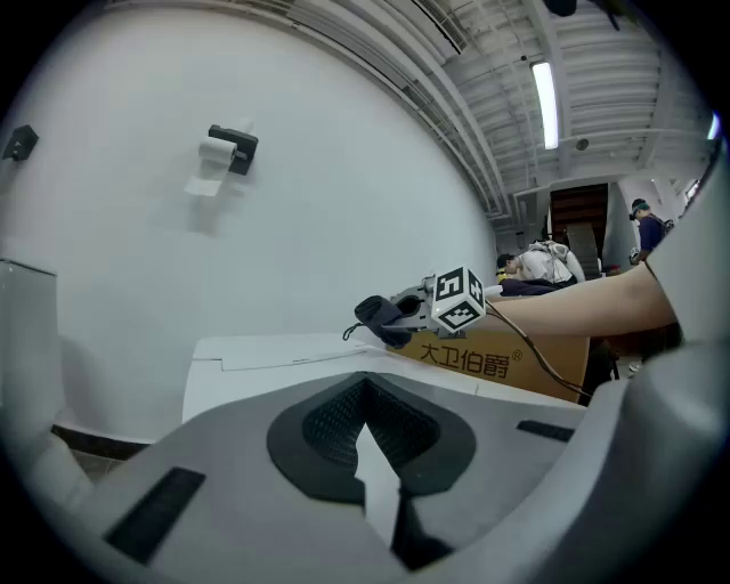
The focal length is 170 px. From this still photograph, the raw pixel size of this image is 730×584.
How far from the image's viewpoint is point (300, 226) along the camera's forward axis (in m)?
0.60

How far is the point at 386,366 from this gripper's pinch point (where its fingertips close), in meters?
0.23

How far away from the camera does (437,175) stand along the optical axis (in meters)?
1.39

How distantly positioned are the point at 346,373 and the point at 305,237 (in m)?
0.51

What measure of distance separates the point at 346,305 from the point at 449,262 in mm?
1102

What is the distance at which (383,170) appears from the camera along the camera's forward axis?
0.90 meters

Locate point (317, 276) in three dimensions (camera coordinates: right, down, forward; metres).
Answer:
(-0.182, -0.051, 0.639)

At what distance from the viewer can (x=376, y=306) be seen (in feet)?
1.05

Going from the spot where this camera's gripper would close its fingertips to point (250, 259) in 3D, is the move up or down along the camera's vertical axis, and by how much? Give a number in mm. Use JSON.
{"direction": "up", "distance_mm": 152}

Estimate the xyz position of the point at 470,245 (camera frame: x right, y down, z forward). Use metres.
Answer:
(1.238, -0.524, 1.818)

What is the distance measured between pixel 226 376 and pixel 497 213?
170.80 inches

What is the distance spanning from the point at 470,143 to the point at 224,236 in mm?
3104

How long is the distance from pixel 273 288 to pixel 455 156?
9.124 feet

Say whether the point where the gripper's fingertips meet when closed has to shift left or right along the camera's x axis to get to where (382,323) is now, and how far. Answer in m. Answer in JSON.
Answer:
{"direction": "right", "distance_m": 0.025}

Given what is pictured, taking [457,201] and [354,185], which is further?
[457,201]

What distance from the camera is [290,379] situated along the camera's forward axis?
0.22 m

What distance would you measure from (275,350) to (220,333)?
277 mm

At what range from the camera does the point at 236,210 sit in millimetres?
454

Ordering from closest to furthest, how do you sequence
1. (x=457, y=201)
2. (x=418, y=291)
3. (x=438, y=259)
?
(x=418, y=291)
(x=438, y=259)
(x=457, y=201)

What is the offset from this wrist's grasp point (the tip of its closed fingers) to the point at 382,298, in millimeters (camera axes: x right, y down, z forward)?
(24, -38, 213)

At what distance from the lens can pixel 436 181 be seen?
1353 millimetres

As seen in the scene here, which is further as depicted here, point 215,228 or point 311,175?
point 311,175

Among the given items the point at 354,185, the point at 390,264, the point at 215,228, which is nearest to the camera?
the point at 215,228

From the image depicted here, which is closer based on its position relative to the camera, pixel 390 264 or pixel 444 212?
pixel 390 264

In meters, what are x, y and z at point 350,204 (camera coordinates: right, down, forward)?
(-0.069, -0.395, 0.745)

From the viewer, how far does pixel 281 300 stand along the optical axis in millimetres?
552

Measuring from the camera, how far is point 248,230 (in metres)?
0.48
